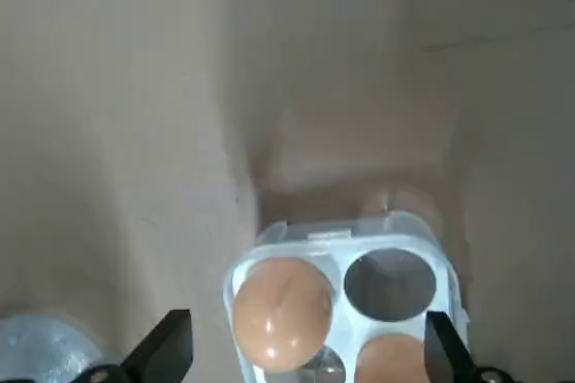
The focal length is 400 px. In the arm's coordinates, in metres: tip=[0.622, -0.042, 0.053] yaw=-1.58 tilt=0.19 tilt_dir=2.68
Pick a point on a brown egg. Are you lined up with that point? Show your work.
Brown egg: pixel (283, 302)
Where the gripper would land: (313, 306)
Gap right in the image ≈ -0.012 m
Gap up in the image ≈ 0.003 m
Image right, in the arm's axes = (cos(yaw), sin(yaw)) = (cos(-1.58), sin(-1.58)) = (-0.009, -1.000)
Image up, in the arm's axes = (-sin(yaw), cos(yaw)) = (1.000, -0.009)
Move = gap right · image right + gap up · image up = -0.012 · (-0.009, -1.000) + 0.003 · (1.000, -0.009) = (0.003, 0.012) m
New position = tip + move = (0.622, -0.042) + (0.003, 0.012) = (0.625, -0.030) m
Length of the move = √(0.003² + 0.012²) = 0.012 m
Lined up (within 0.02 m)? 0.012 < 0.02, so yes
